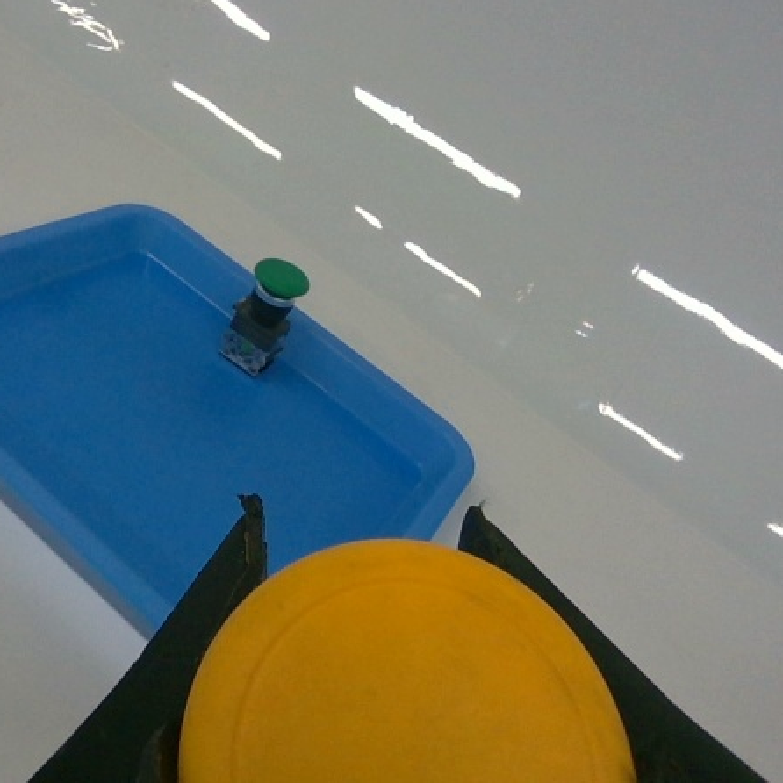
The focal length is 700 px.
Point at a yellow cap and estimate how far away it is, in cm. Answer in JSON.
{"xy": [385, 660], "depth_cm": 6.2}
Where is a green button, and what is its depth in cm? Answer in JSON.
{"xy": [283, 281], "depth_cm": 45.4}
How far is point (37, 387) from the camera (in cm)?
40.7
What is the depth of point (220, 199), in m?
0.676
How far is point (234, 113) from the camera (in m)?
0.689
